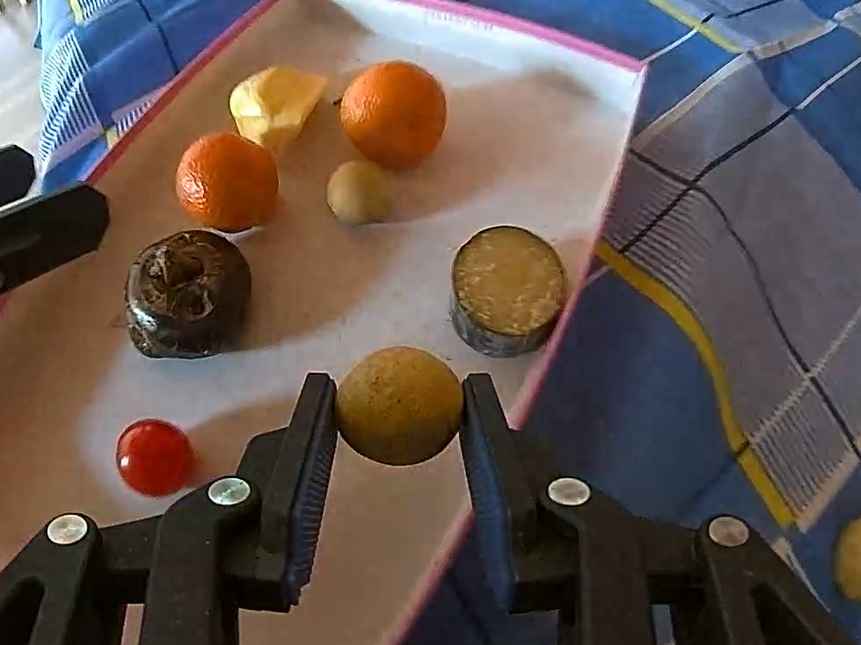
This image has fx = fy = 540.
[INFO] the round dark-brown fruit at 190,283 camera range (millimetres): 171
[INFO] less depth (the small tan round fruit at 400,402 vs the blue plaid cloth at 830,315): small tan round fruit
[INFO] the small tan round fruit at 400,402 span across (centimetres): 2.6
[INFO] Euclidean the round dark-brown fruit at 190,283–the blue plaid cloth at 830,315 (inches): 9.9
